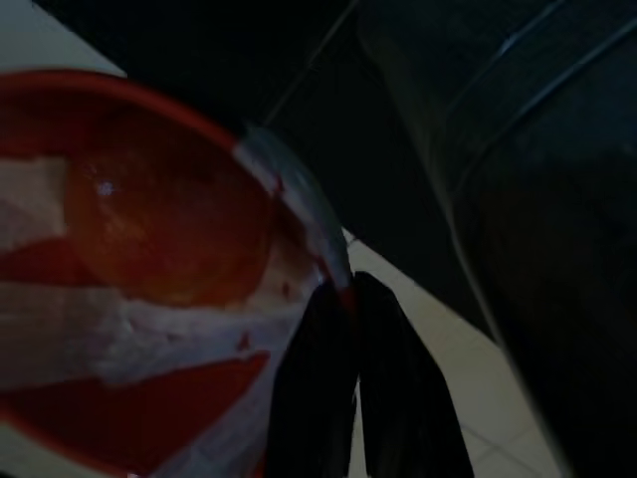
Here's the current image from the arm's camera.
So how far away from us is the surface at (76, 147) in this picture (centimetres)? 14.4 cm
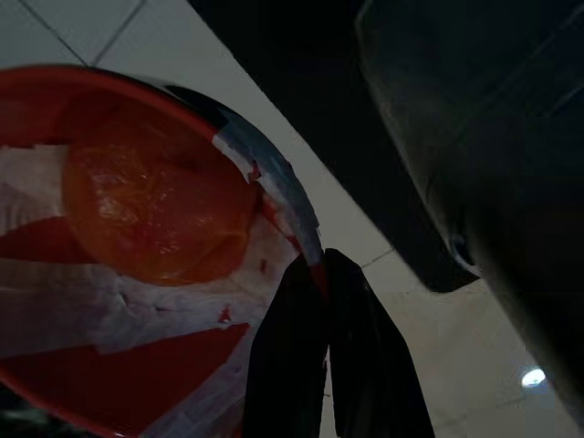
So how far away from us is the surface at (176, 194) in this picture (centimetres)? 14.3 cm
